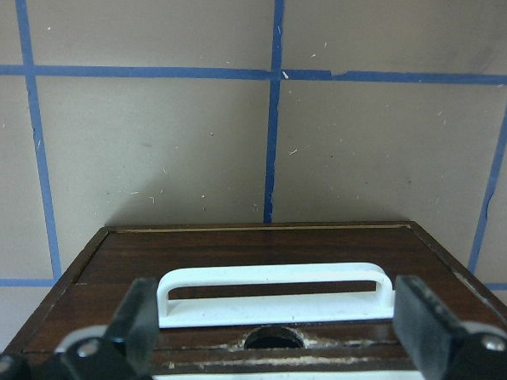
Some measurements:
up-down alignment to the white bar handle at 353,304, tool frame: 0.073 m down
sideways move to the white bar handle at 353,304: 0.062 m to the right
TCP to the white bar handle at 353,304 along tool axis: 0.116 m
